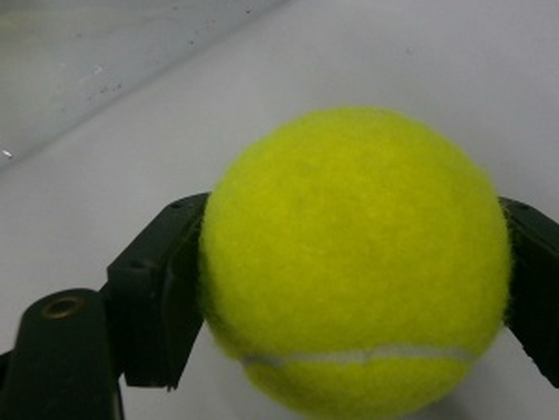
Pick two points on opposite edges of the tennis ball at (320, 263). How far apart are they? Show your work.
Actual size: about 6.0 cm
Opposite edges: (201, 263), (509, 263)
Size in the image = 509 - 201 = 308 px
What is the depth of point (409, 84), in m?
0.150
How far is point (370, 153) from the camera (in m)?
0.074
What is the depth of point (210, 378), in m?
0.123
